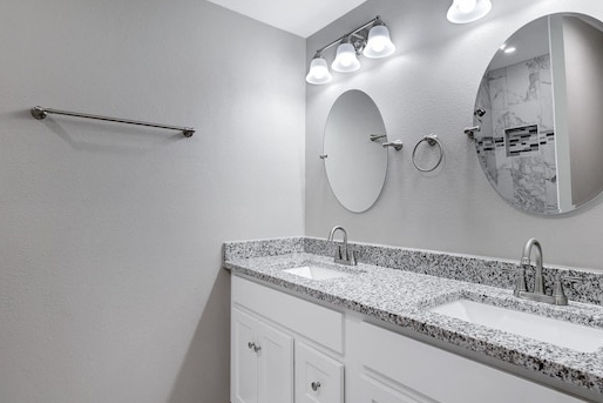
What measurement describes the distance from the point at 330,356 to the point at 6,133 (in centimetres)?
155

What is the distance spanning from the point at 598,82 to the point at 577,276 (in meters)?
0.65

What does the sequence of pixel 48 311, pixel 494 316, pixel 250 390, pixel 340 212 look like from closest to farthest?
pixel 494 316 → pixel 48 311 → pixel 250 390 → pixel 340 212

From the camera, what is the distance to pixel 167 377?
1.74 m

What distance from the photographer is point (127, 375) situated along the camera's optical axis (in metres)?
1.64

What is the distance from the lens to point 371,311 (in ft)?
3.57

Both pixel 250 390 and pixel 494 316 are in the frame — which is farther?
pixel 250 390

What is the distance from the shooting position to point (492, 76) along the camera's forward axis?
138 cm

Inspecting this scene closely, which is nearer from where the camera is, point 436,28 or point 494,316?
point 494,316

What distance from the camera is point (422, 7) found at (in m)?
1.63

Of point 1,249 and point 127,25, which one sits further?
point 127,25

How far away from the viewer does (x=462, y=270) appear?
142 centimetres

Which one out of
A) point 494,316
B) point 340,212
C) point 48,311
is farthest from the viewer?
point 340,212

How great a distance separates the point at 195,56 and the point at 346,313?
155 cm

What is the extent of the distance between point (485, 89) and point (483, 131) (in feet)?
0.55

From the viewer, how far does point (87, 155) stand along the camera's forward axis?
156cm

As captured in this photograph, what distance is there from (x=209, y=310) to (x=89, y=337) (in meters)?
0.57

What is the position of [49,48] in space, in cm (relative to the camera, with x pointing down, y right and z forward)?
(-65, -107, 148)

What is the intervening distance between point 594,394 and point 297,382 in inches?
40.1

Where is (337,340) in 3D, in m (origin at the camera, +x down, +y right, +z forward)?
(0.51, 0.13, 1.23)

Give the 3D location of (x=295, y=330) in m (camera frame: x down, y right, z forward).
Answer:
(0.55, -0.03, 1.43)

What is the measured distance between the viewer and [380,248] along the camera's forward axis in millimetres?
1781

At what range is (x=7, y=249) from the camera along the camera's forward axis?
138 centimetres
